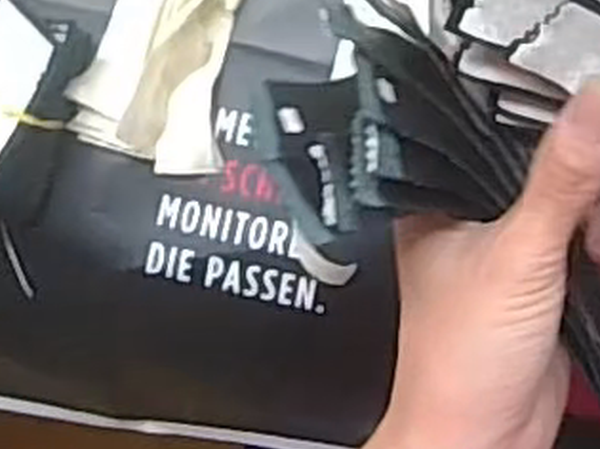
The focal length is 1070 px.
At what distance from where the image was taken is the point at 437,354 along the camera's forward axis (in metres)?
0.30

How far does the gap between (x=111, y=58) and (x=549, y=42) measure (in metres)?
0.19

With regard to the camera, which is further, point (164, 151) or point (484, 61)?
point (164, 151)

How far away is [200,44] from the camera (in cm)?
40.7

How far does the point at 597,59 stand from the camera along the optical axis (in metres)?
0.28

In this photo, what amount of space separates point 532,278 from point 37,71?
0.646 feet

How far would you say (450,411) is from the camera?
299 mm

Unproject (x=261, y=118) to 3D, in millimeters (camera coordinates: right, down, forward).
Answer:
(-11, -29, 296)

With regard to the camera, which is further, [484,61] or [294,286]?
[294,286]

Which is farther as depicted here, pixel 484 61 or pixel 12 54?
pixel 12 54

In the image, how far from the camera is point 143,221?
0.42 m

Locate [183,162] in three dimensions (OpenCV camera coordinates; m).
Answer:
(-0.045, -0.024, 0.414)

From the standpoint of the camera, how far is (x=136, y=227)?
41.7 centimetres

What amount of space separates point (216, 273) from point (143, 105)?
0.07 m

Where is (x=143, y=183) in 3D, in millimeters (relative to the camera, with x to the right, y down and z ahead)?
(-60, -16, 416)

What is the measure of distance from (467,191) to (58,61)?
0.17 m

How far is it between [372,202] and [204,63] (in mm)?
146

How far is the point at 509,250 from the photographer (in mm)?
292

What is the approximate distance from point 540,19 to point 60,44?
0.19m

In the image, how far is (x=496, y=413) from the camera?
298 mm

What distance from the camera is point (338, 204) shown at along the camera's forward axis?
0.28 metres
